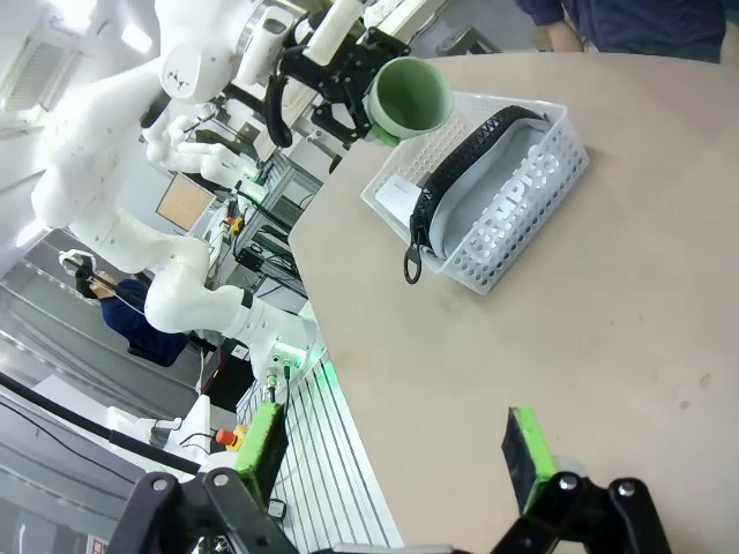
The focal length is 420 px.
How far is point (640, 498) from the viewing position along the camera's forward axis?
3.09 inches

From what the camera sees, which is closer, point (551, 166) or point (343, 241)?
point (551, 166)

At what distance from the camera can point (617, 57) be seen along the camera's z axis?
400 mm

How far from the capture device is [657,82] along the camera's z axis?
33.0 cm

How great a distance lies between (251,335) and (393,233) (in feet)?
1.384

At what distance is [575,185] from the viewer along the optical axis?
15.62 inches

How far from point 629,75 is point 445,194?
0.274m

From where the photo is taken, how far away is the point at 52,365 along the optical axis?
101.36 inches

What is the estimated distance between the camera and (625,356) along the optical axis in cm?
27.7

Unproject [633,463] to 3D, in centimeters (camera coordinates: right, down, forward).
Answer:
(18.8, 12.0, 23.2)

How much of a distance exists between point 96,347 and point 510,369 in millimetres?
3560

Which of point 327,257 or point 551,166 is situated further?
point 327,257

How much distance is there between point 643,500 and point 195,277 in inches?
34.52

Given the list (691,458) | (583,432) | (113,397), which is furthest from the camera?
(113,397)

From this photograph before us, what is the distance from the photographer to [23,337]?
2.525m

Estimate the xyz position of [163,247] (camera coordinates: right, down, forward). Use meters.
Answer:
(-0.425, -0.092, 0.829)

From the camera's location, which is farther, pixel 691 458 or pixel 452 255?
pixel 452 255

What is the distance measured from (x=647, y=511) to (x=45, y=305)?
3.985m

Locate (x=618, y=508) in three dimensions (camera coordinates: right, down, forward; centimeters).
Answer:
(6.1, 5.2, 7.7)

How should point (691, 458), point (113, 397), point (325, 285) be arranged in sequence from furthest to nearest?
point (113, 397) → point (325, 285) → point (691, 458)

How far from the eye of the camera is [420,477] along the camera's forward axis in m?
0.406

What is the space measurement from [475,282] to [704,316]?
0.235 meters

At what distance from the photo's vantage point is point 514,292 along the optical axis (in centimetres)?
41.7
